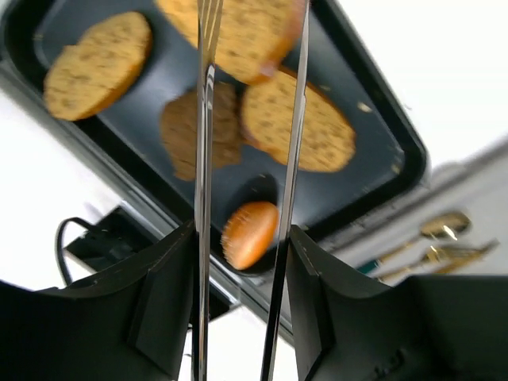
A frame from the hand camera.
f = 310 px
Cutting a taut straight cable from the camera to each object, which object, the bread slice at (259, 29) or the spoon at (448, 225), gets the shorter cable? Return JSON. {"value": "the bread slice"}
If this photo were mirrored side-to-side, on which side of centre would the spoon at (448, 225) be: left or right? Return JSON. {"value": "left"}
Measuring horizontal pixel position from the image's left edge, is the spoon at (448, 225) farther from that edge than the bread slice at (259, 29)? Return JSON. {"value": "yes"}
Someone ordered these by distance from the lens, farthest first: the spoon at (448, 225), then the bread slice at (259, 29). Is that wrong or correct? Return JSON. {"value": "correct"}
